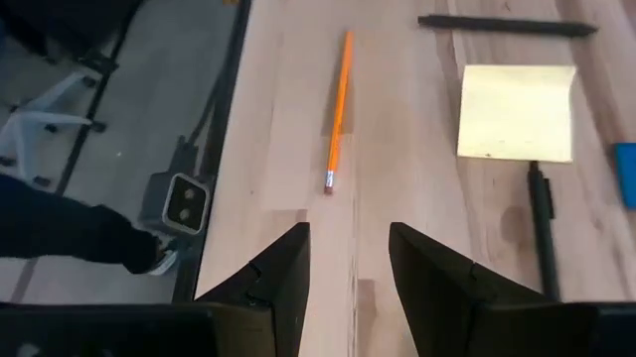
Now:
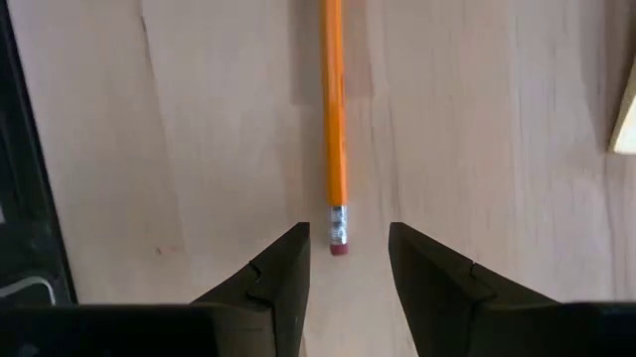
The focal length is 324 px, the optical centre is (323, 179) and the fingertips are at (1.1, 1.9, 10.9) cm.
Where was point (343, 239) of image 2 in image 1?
[331, 184]
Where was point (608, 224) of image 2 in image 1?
[464, 202]
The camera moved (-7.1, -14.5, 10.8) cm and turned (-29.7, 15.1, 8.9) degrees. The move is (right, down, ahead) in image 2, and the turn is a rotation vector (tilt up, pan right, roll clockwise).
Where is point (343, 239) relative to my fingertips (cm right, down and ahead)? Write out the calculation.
Match in image 1: (331, 184)
Lens distortion: small
With the camera's turn undone = (331, 184) rotated by (29.7, -15.1, -8.9) degrees = (223, 4)
Shift in y = 4 - 239 = -235 px
Pixels from centre = 4 - 179 = -175 px
Depth = (focal length · move down - pixels from centre · move ahead) / shift = (324 · (-14.5) - (-175) · 10.8) / (-235) = (-4698 - (-1890)) / (-235) = -2808 / (-235) = 11.9 cm
Right of the camera = (x - centre x) · depth / focal length = (343 - 323) · 11.9 / 324 = 0.7 cm
Down from the camera = (y - centre y) · depth / focal length = (239 - 179) · 11.9 / 324 = 2.2 cm
From the fingertips = (right, down, depth) - fingertips = (0.7, 2.2, 11.9) - (1.1, 1.9, 10.9) = (-0.4, 0.3, 1.0) cm
If I closed now, would that point be between the fingertips? maybe
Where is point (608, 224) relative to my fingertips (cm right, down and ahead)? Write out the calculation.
Match in image 1: (464, 202)
Lens distortion: small
With the camera's turn undone = (464, 202) rotated by (29.7, -15.1, -8.9) degrees = (368, 11)
Shift in x = 368 - 608 = -240 px
Pixels from centre = 368 - 323 = 45 px
Depth = (focal length · move right - pixels from centre · move ahead) / shift = (324 · (-7.1) - 45 · 10.8) / (-240) = (-2300.4 - 486) / (-240) = -2786.4 / (-240) = 11.6 cm
Right of the camera = (x - centre x) · depth / focal length = (608 - 323) · 11.6 / 324 = 10.2 cm
Down from the camera = (y - centre y) · depth / focal length = (224 - 179) · 11.6 / 324 = 1.6 cm
From the fingertips = (right, down, depth) - fingertips = (10.2, 1.6, 11.6) - (1.1, 1.9, 10.9) = (9.1, -0.3, 0.7) cm
If I closed now, would that point be between the fingertips? no
